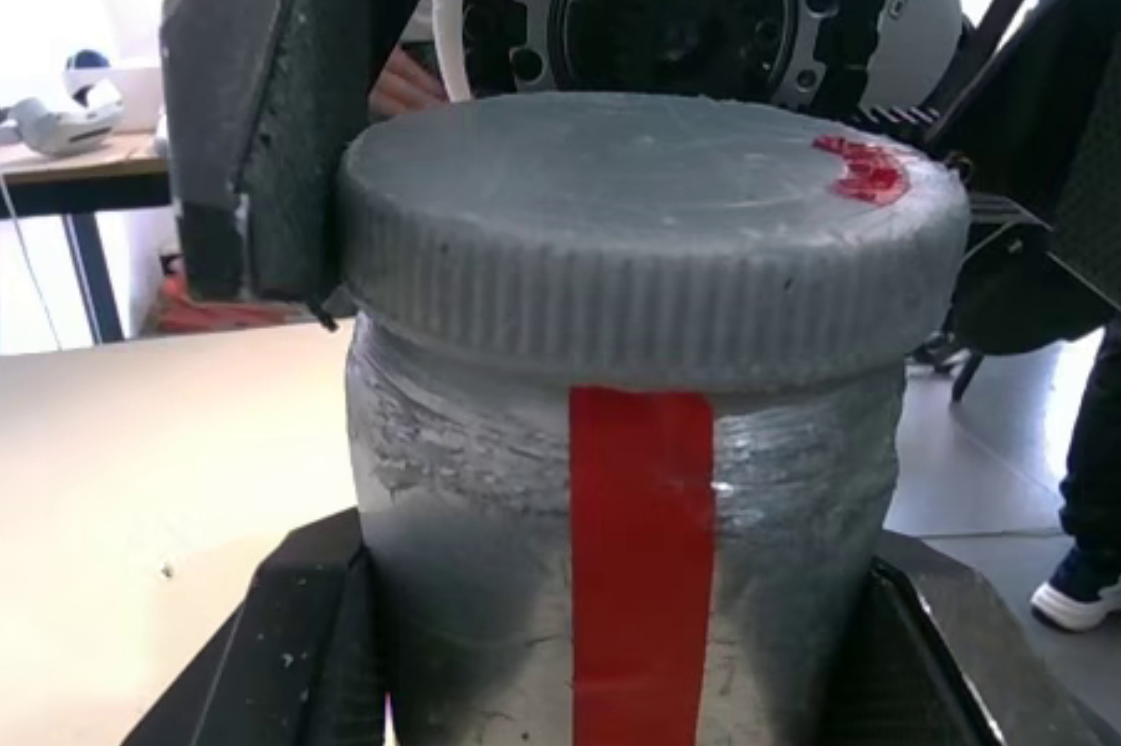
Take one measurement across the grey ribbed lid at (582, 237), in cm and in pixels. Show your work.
Physical span ≈ 4.4 cm
Endpoints: (339, 221), (959, 262)
Apparent span = sqrt((959 - 339)^2 + (262 - 221)^2) = 621 px
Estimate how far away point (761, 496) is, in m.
0.067
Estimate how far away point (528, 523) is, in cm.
6.8
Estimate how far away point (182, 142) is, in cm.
6.4
